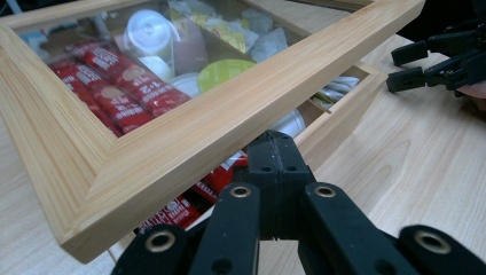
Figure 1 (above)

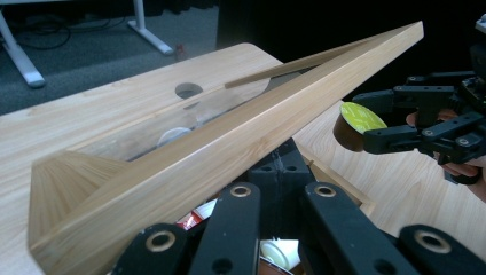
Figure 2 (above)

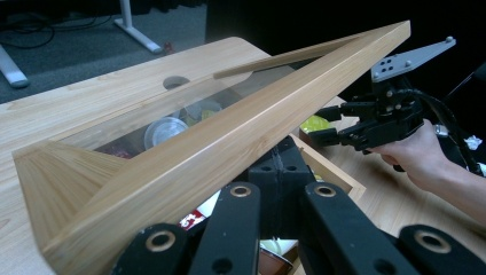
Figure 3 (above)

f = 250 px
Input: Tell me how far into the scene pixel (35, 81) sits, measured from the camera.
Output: I'd say 1.264 m.
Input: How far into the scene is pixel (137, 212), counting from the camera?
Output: Roughly 0.062 m.
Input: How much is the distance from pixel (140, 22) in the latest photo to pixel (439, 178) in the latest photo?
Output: Just about 2.120 m.
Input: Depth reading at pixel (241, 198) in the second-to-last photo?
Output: It's about 0.069 m away.
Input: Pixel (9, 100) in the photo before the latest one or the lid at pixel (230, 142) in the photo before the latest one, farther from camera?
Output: Pixel (9, 100) in the photo before the latest one, by depth.
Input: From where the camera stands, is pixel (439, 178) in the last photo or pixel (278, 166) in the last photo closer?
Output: Pixel (278, 166) in the last photo, it seems.
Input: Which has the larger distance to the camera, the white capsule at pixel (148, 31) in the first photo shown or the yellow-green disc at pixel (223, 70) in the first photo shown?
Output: I think the white capsule.
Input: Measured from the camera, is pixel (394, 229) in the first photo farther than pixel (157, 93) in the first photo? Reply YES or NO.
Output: YES
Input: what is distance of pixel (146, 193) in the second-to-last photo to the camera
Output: Maybe 0.064 m.
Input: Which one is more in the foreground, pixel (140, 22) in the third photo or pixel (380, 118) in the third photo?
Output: Pixel (380, 118) in the third photo, I think.
